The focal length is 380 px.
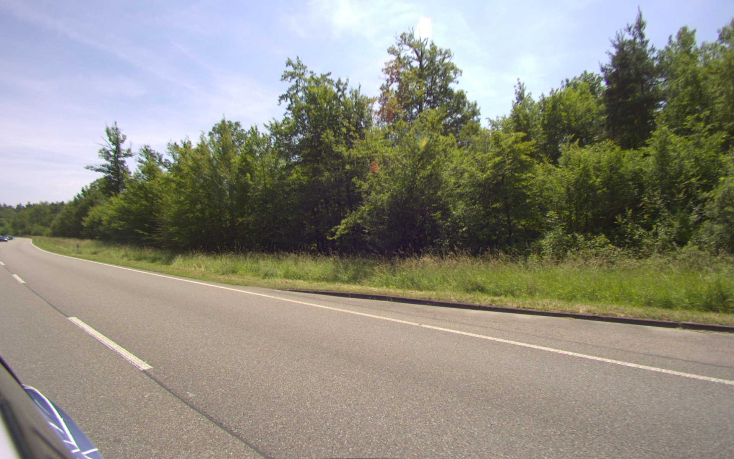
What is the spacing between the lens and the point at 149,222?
1452 inches

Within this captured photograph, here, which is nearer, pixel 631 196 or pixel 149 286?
pixel 149 286

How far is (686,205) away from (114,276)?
68.7ft

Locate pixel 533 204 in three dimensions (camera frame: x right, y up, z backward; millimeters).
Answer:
(7232, 983, -16004)

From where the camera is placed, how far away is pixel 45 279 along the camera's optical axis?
45.9 feet

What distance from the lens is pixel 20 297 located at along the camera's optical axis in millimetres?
9658

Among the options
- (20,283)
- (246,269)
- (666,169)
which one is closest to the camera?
(20,283)

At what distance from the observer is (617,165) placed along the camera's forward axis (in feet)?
47.6

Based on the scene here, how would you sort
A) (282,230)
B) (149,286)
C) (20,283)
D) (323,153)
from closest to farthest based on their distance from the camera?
(149,286), (20,283), (323,153), (282,230)

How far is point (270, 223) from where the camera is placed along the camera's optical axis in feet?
81.5

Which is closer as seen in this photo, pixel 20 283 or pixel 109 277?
pixel 20 283

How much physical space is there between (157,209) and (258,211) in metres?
14.0

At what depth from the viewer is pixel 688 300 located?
26.3ft

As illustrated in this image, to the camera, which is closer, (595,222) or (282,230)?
(595,222)

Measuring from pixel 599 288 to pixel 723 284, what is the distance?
217cm

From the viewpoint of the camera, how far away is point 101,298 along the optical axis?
9.33 metres

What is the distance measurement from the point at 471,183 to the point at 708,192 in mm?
7749

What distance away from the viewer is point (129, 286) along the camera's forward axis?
11.6m

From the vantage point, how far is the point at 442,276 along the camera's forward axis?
1182 centimetres

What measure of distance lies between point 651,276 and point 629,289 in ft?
6.95

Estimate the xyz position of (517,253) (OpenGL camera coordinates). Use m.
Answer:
(5.87, -0.90, -14.32)

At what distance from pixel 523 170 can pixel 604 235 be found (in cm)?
410

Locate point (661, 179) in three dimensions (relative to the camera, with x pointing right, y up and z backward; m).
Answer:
(11.92, 1.86, -15.16)
